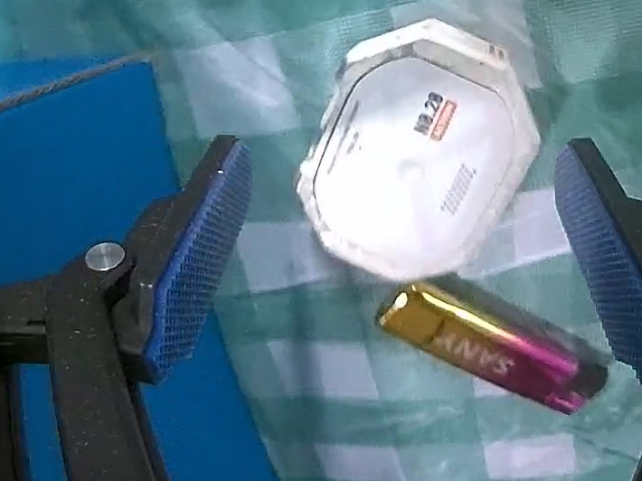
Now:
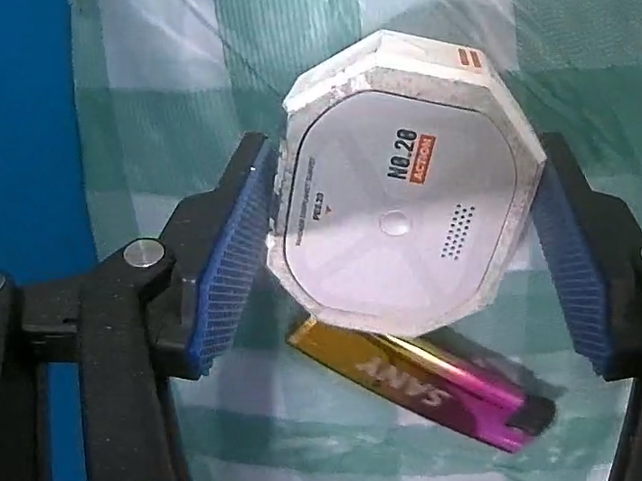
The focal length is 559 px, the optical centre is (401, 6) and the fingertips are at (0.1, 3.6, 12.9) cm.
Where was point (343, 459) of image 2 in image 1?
[429, 431]
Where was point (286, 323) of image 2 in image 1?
[374, 308]
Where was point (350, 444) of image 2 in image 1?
[434, 416]
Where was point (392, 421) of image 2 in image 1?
[470, 393]
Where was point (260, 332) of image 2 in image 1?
[347, 319]
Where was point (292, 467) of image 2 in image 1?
[387, 443]
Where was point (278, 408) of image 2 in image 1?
[370, 388]
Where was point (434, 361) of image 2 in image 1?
[496, 332]
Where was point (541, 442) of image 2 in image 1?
[601, 403]
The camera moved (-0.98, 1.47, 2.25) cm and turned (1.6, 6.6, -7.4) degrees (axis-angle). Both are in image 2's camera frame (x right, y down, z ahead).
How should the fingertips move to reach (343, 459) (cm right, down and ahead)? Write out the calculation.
Match in image 1: (429, 431)
Lens distortion: too large to triangulate
Depth ≈ 13.8 cm
Right of the camera ≈ -1.9 cm
Down from the camera ≈ 15.0 cm
Offset = (right, down, depth) - fingertips = (-1.9, 15.0, 13.8) - (0.1, 3.6, 12.9) = (-2.0, 11.4, 0.9) cm
Between the fingers? no
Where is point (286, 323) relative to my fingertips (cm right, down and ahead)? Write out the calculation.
Match in image 1: (374, 308)
Lens distortion: too large to triangulate
Depth ≈ 13.4 cm
Right of the camera ≈ -3.2 cm
Down from the camera ≈ 8.8 cm
Offset = (right, down, depth) - fingertips = (-3.2, 8.8, 13.4) - (0.1, 3.6, 12.9) = (-3.3, 5.2, 0.5) cm
Between the fingers? no
